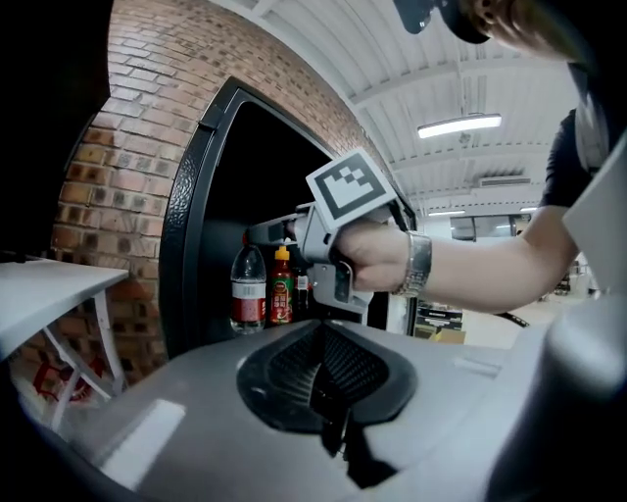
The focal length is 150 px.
> I'd like the distance from the camera to the wristwatch @ (419,265).
4.8 in
> how much behind the spot at pixel (343,163) is the sauce bottle @ (282,292)
6.3 in
> I'm trying to figure out how much farther back the spot at pixel (442,159) is than the spot at pixel (364,154). Any idea?
74.9 in
> distance camera the spot at pixel (182,229)
3.9 in
> Distance between the sauce bottle @ (282,292) and the wristwatch @ (419,265) please
9.7 in
> Compare the depth of the spot at pixel (394,145) and the spot at pixel (353,130); which is closer to the camera?
the spot at pixel (353,130)
> Compute the depth of the spot at pixel (196,150) in camera coordinates.
4.1 in
> Work out how far the spot at pixel (182,229) is from the spot at pixel (442,159).
139.0 in
